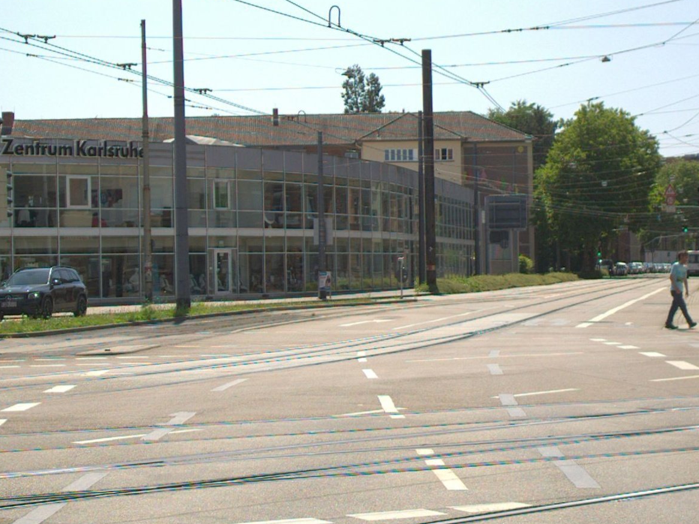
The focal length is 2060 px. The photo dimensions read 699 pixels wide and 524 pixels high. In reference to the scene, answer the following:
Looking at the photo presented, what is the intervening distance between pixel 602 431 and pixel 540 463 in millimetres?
2787

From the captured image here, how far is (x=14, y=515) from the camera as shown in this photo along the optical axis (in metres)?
11.7

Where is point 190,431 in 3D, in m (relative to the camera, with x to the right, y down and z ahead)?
(-1.34, 1.42, 17.31)

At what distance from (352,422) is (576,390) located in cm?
456

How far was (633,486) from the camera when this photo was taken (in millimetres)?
12815

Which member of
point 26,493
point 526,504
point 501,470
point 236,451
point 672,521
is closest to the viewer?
point 672,521

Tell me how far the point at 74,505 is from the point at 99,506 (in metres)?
0.16

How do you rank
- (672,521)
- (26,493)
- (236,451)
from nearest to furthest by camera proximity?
(672,521) → (26,493) → (236,451)

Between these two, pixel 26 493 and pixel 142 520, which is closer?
pixel 142 520

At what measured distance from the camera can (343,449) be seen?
1569 centimetres

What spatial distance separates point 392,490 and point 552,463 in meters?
2.11

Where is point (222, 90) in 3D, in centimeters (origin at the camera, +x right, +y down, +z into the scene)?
(-301, -403, 4856)

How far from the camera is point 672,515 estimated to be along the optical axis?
1127 centimetres

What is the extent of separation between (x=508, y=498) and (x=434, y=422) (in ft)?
19.9

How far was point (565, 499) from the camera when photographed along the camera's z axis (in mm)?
12143

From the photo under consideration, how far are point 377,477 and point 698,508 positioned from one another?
8.78ft

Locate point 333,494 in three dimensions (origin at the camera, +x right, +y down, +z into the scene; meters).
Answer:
(-0.10, 1.40, 12.45)

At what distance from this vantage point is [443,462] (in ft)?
47.1

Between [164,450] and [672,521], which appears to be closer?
[672,521]

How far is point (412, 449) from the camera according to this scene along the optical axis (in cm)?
1561

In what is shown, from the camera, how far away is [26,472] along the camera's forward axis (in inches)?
557

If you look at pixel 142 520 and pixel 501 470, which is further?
pixel 501 470

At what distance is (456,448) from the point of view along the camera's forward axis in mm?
15645
